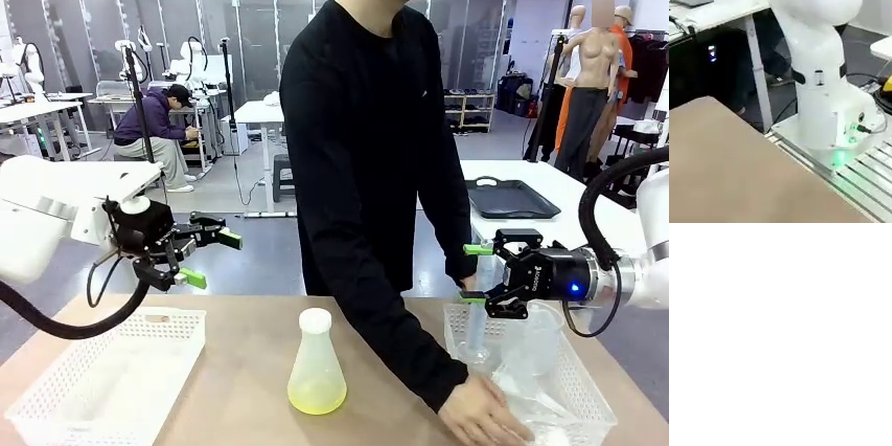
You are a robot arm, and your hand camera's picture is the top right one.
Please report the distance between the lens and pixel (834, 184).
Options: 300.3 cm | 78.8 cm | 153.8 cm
78.8 cm

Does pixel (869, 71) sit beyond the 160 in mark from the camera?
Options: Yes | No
No

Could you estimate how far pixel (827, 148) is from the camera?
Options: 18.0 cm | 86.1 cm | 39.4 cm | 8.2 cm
86.1 cm

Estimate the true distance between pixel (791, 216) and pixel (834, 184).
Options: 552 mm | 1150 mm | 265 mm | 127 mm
265 mm

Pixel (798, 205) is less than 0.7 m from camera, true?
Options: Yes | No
Yes

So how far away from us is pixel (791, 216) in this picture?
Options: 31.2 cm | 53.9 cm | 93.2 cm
53.9 cm

